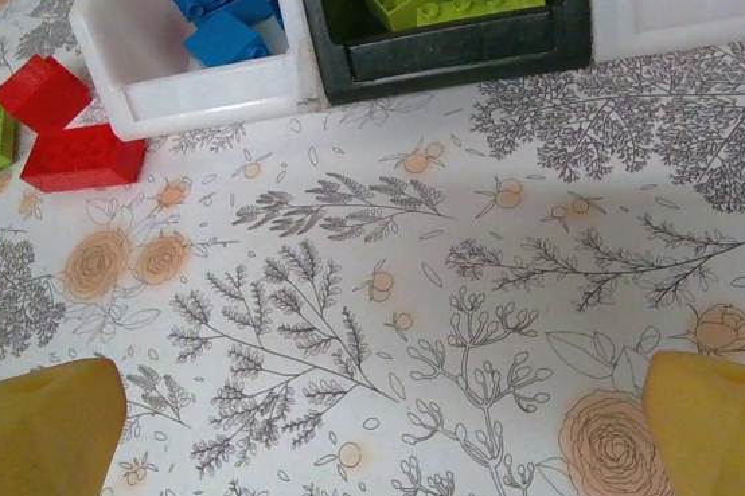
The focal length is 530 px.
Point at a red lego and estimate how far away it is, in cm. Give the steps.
Location: (85, 156)
Edge pixels: (26, 163), (144, 151)
Size in pixels = sqrt((144 - 26)**2 + (163 - 151)**2) = 119 px
Physical size ~ 6.9 cm
Depth = focal length * physical size / size in pixels = 530 * 6.9 / 119 = 30.7 cm
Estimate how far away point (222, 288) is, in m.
0.25
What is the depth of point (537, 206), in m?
0.23
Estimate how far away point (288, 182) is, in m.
0.27
